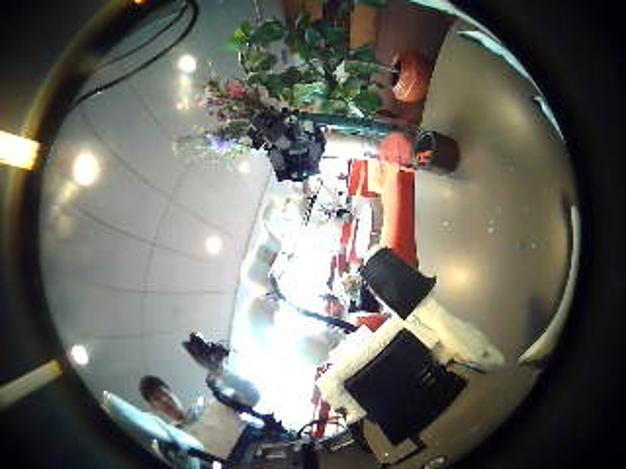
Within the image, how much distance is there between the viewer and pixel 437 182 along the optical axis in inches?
13.80

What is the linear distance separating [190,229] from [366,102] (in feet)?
7.537

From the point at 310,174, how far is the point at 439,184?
409 millimetres

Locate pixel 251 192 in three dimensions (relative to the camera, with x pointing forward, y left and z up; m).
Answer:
(2.958, 1.201, 0.813)

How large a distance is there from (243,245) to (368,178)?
105.59 inches

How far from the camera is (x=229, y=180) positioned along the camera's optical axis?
7.449 ft

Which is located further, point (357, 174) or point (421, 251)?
point (357, 174)

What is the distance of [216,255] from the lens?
2130mm

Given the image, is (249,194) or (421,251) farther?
(249,194)

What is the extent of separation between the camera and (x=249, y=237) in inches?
119.94

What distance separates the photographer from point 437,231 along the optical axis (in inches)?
13.62

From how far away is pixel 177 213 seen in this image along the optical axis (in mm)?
1388

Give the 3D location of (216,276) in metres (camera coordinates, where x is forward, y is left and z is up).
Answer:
(2.135, 1.516, -0.754)

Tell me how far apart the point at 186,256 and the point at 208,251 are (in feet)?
1.312

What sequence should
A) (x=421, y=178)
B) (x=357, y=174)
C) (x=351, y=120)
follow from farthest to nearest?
(x=357, y=174)
(x=421, y=178)
(x=351, y=120)

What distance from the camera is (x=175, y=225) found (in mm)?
1371

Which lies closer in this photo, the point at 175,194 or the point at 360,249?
the point at 175,194

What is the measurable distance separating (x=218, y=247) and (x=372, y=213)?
238.1 centimetres

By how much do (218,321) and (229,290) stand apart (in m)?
0.622

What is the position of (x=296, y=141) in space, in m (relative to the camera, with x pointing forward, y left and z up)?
(0.315, 0.028, 0.210)

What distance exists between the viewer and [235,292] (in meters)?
2.635

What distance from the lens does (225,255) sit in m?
2.369

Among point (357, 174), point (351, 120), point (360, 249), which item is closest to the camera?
point (351, 120)
